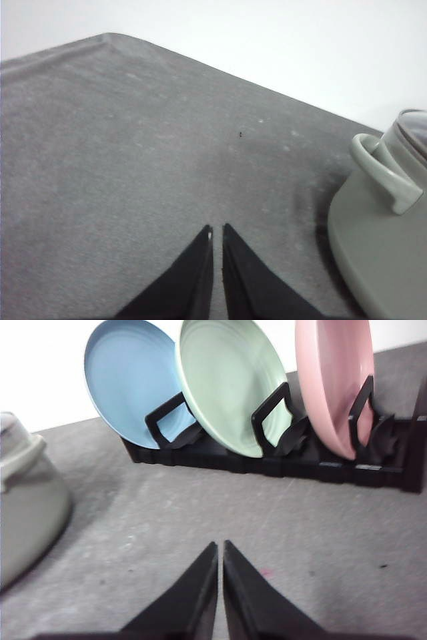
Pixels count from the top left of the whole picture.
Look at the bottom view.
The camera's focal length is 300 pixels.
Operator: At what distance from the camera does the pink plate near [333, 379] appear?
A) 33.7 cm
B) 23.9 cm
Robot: A)
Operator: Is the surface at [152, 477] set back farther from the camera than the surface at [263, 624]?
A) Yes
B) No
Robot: A)
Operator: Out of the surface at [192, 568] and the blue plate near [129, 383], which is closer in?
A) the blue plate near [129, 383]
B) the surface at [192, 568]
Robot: B)
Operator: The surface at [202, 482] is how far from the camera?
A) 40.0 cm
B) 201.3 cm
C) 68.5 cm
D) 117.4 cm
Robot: A)
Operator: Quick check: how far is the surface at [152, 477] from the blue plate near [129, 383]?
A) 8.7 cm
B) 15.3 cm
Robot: B)
